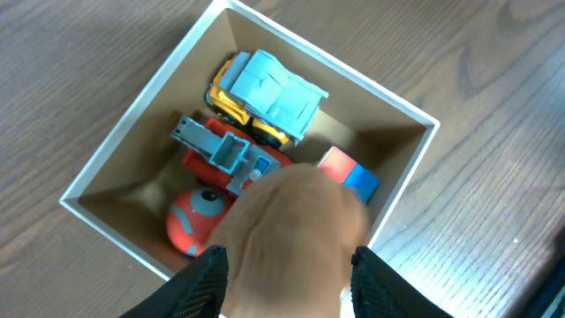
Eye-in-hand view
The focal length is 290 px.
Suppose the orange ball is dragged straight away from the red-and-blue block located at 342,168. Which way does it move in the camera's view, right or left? left
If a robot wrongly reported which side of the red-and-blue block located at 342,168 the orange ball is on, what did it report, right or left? right
